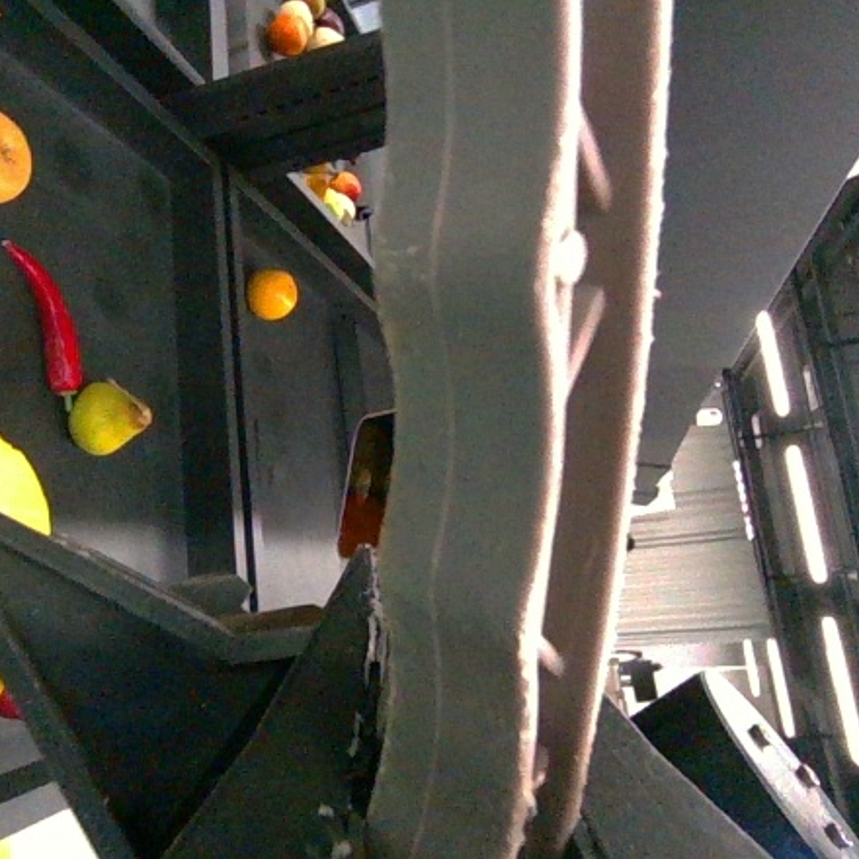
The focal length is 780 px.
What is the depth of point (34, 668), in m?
0.11
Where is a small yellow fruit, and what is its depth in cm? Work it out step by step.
Location: (108, 416)
Edges: (78, 445), (127, 395)
Apparent size = sqrt((127 - 78)**2 + (445 - 395)**2) = 70 px
True size ~ 6.7 cm
Distance = focal length * true size / apparent size = 780 * 6.7 / 70 = 74.7 cm
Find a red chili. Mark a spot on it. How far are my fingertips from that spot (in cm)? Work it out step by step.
Where the fingertips would meet: at (412, 573), depth ~ 10.2 cm
Red chili: at (61, 348), depth ~ 73.4 cm
Forward = object depth - fingertip depth = 73.4 - 10.2 = 63.2 cm
Right of the fingertips ~ -27.6 cm
Down from the fingertips ~ -7.9 cm
Distance = sqrt(forward**2 + right**2 + down**2) = sqrt(63.2**2 + (-27.6)**2 + (-7.9)**2) = 69.4 cm
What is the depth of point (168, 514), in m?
0.91
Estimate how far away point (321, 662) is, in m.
0.07
